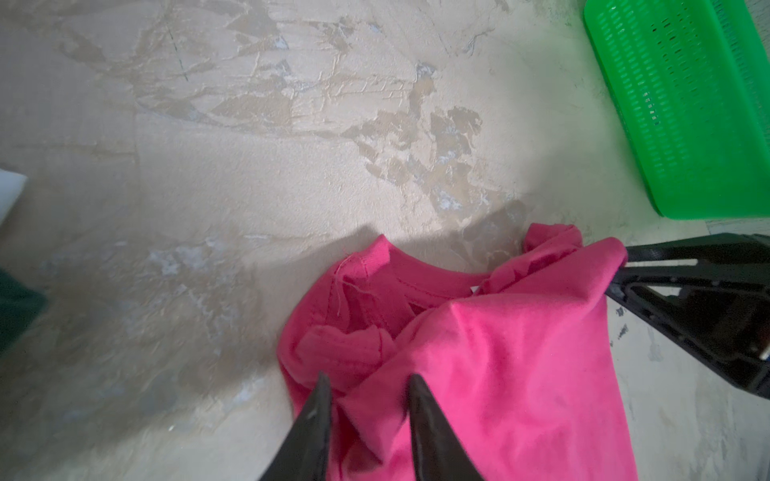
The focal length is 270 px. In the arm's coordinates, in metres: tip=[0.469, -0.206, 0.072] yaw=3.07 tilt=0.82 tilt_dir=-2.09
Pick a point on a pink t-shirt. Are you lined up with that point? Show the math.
Pink t-shirt: at (499, 354)
Going straight down, the gripper lands at: (369, 388)
Error right in the picture ≈ 0.082 m
Error up in the picture ≈ 0.003 m
Picture right, in the arm's axes = (cos(yaw), sin(yaw)) = (cos(3.07), sin(3.07)) = (-0.997, 0.072)
Picture up, in the arm's axes = (-sin(yaw), cos(yaw)) = (-0.072, -0.997)
Move = error right * picture right + error up * picture up = 0.082 * (-0.997, 0.072) + 0.003 * (-0.072, -0.997) = (-0.082, 0.003) m
Goal = tip + move = (0.469, -0.206) + (-0.082, 0.003) = (0.387, -0.203) m
Length of the move = sqrt((-0.082)^2 + 0.003^2) = 0.082 m
Lined up (within 0.02 m)? 0.082 >= 0.02, so no
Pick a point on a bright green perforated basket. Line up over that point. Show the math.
Bright green perforated basket: at (687, 104)
Going straight down, the gripper lands at: (369, 388)
Error right in the picture ≈ 0.386 m
Error up in the picture ≈ 0.226 m
Picture right, in the arm's axes = (cos(yaw), sin(yaw)) = (cos(3.07), sin(3.07)) = (-0.997, 0.072)
Picture up, in the arm's axes = (-sin(yaw), cos(yaw)) = (-0.072, -0.997)
Move = error right * picture right + error up * picture up = 0.386 * (-0.997, 0.072) + 0.226 * (-0.072, -0.997) = (-0.401, -0.198) m
Goal = tip + move = (0.469, -0.206) + (-0.401, -0.198) = (0.068, -0.404) m
Length of the move = sqrt((-0.401)^2 + (-0.198)^2) = 0.447 m
Lined up before the move (within 0.02 m)? 0.447 >= 0.02, so no
